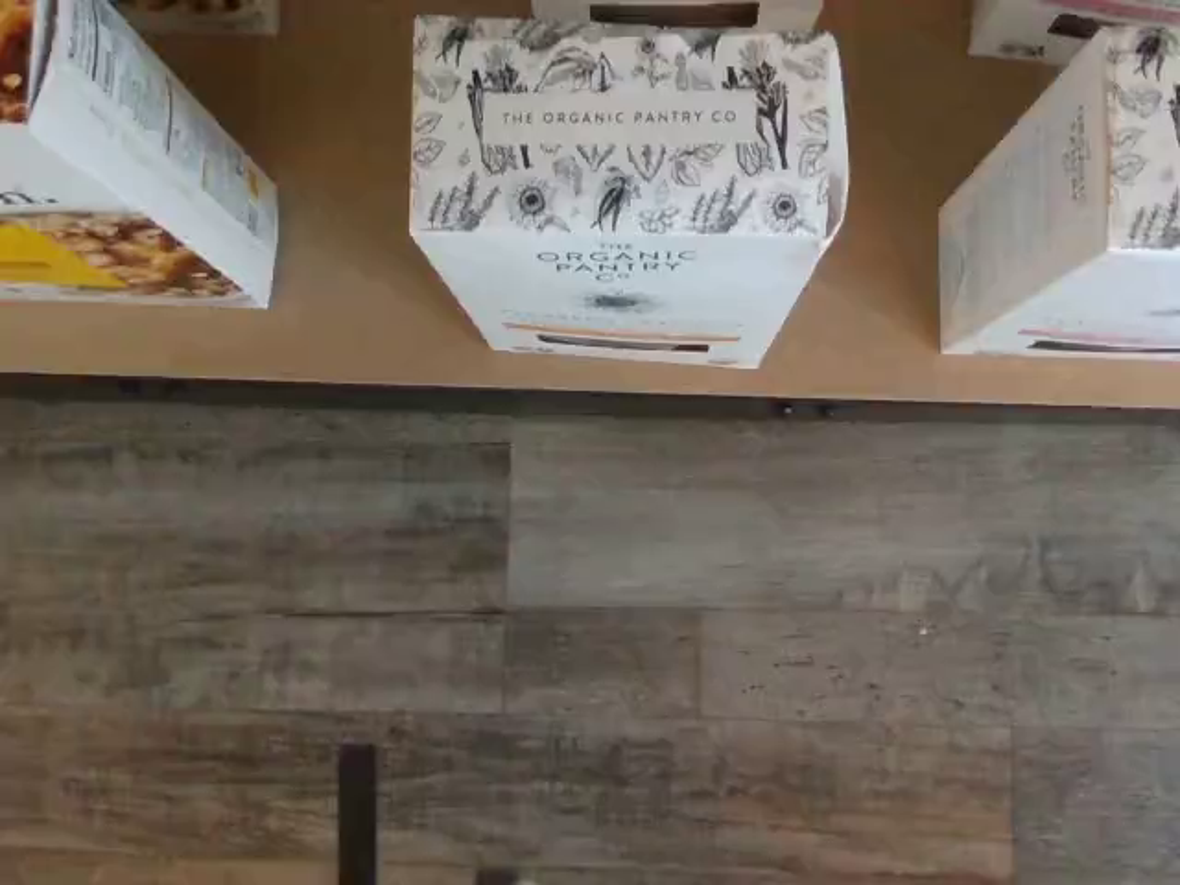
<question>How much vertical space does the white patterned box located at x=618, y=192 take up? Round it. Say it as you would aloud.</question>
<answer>Eight inches</answer>
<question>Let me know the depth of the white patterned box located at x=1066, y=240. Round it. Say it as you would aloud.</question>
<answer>Thirteen inches</answer>
